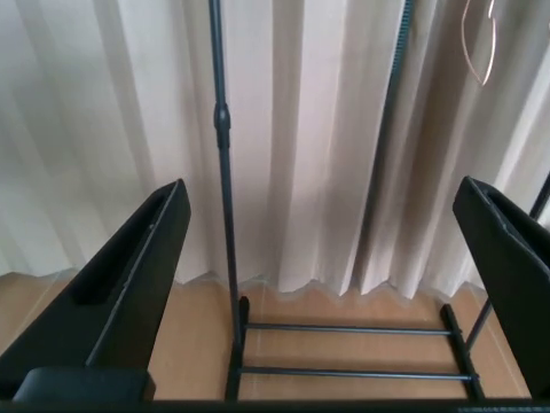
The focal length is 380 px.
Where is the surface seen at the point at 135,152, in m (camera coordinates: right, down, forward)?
(-0.410, -0.161, 1.128)

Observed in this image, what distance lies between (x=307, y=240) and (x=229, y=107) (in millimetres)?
538

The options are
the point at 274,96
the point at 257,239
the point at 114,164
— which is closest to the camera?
the point at 274,96

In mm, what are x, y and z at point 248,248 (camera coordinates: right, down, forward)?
(-95, 149, 1352)

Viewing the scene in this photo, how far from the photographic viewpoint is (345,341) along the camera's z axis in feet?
4.180

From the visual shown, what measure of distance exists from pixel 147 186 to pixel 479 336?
1244 millimetres

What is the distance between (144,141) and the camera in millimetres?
1087

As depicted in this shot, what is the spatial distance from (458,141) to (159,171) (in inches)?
35.26

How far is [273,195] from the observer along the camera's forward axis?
3.972 ft

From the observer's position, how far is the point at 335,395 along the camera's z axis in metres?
1.115

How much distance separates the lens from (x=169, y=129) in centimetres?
108.8

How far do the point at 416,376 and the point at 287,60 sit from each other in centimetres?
102.1

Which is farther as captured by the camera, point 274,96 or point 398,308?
point 398,308

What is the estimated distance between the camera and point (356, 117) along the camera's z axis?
3.330 ft

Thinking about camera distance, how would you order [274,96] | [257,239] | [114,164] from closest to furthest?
[274,96]
[114,164]
[257,239]

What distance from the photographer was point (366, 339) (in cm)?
127.7

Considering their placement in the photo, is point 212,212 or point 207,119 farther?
point 212,212

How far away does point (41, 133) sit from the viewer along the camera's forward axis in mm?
1106

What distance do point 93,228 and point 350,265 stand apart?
0.907m

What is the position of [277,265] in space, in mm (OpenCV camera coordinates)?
(11, 210, 1341)

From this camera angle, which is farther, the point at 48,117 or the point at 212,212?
the point at 212,212

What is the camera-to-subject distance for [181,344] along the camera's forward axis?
1.281m

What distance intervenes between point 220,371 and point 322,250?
20.75 inches
